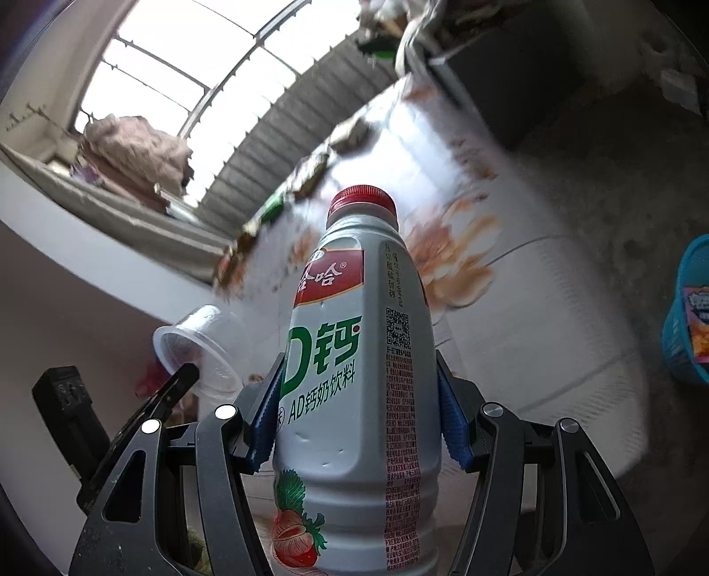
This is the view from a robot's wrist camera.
In this photo, of the spot at (477, 276) and the spot at (463, 440), the more distant one is the spot at (477, 276).
Taking depth into account, the spot at (496, 212) and the spot at (477, 276) are 5.4 cm apart.
The estimated depth of the spot at (496, 212) from the camera is 18.2 cm.
From where the picture was taken, the spot at (399, 496) is about 6.3 cm away.
From the lens, the spot at (236, 153) is about 178.3 cm away.
